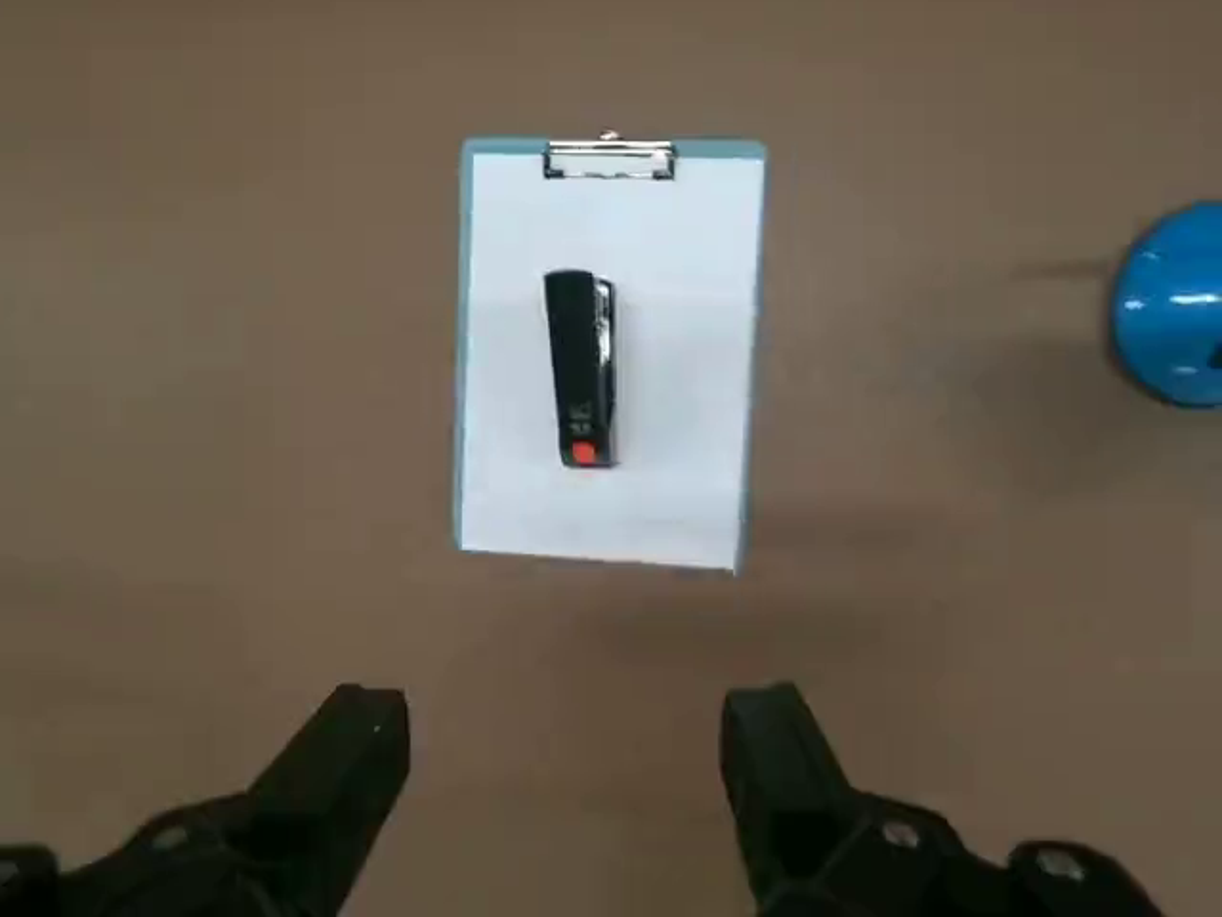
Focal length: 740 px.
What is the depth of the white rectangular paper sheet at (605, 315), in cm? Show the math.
Real size ≈ 27.7 cm
Opposite edges: (591, 556), (613, 180)
Apparent size = √((613 − 591)² + (556 − 180)²) = 377 px
Depth = focal length × real size / apparent size = 740 × 27.7 / 377 = 54.4 cm
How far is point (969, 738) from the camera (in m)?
0.55
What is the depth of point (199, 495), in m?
0.59
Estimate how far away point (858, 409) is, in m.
0.53
